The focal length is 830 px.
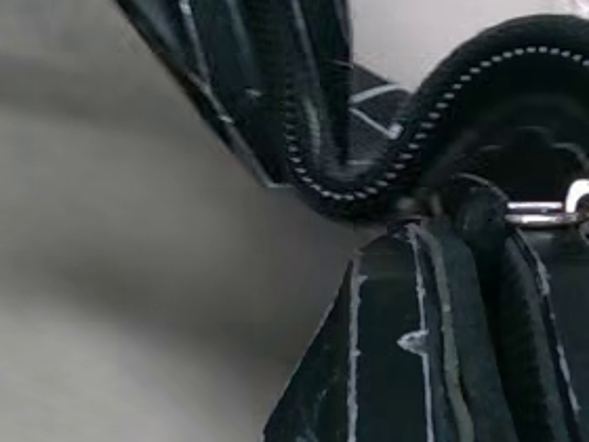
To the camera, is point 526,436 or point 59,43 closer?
point 526,436

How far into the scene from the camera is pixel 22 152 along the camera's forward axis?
0.176 metres

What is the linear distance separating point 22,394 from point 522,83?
111mm

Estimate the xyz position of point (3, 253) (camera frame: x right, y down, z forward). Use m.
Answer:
(-0.056, 0.006, 0.167)

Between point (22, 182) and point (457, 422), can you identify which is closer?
point (457, 422)

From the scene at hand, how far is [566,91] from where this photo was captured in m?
0.092

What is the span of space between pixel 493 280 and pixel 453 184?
0.019 metres

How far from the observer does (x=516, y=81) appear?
9.4 cm

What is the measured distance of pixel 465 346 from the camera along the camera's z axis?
70 mm

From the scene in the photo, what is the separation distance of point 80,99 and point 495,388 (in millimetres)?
140

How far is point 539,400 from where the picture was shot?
0.214ft

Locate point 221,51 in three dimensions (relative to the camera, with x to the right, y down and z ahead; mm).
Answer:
(-10, -24, 116)

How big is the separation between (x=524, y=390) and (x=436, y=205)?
35 millimetres

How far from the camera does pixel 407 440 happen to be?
0.061 m

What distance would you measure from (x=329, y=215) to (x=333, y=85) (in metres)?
0.018

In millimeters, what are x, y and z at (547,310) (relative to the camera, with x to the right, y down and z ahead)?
(23, 8, 73)

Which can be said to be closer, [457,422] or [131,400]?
[457,422]

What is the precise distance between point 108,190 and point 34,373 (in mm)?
41

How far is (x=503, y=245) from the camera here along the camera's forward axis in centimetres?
8.6

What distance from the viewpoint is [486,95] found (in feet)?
0.313

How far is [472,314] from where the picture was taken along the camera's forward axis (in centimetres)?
7.5
